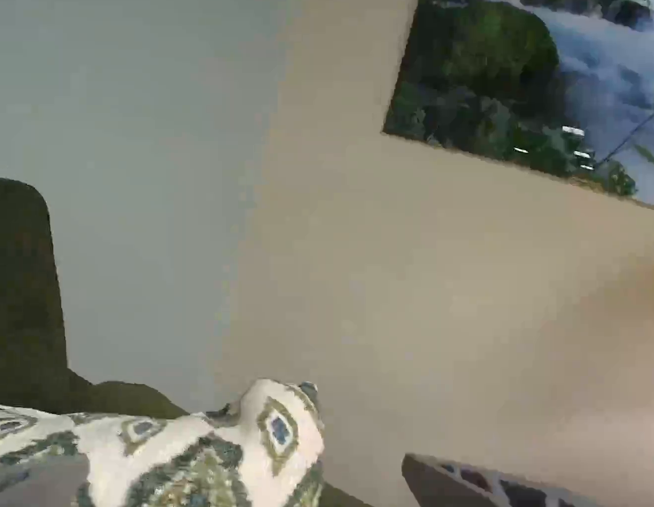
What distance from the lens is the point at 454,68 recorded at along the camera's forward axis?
1.249 metres

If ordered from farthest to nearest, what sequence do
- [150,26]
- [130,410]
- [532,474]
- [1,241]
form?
[532,474] → [150,26] → [1,241] → [130,410]

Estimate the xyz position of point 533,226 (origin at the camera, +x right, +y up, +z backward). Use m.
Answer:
(0.483, 0.065, -1.189)

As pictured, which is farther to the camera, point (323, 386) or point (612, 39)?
point (323, 386)

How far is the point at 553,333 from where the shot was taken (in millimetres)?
1171

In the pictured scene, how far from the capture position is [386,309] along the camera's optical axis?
4.458ft

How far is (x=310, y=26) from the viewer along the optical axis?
1413mm

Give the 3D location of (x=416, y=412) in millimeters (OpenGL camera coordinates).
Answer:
(258, -430, -1330)

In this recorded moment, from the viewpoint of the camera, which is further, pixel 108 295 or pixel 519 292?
pixel 519 292

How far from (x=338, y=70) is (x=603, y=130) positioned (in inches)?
26.56

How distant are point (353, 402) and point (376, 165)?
0.673 meters

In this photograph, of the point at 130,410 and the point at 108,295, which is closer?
the point at 130,410

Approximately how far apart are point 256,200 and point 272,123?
233 millimetres

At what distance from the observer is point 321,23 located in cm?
139.6

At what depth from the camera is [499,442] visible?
1231 millimetres

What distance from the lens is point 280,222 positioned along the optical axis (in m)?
1.499

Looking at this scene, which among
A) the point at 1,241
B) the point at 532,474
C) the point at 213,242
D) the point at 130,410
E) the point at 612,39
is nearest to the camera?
the point at 130,410

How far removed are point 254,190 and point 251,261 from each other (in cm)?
22.2

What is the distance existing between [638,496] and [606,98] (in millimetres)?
911

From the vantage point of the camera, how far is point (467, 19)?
1224 mm

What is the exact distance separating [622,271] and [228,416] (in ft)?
3.574

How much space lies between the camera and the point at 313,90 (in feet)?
4.667

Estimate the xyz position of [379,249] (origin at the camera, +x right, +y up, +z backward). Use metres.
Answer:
(0.146, 0.013, -1.363)
